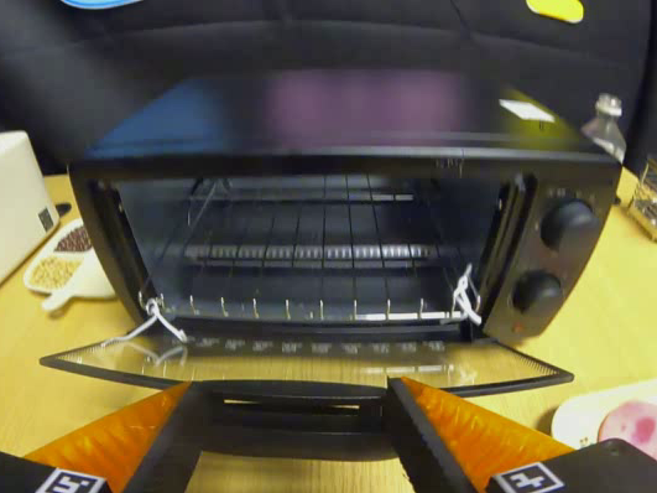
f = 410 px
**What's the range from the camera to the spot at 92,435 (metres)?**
0.091 m.

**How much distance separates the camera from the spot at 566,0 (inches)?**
22.6 in.

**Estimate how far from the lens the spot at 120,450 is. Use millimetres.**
87 mm.

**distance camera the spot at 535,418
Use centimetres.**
25.2 cm.

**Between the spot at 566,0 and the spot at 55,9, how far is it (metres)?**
0.991 m.

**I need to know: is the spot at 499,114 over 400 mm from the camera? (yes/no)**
No.

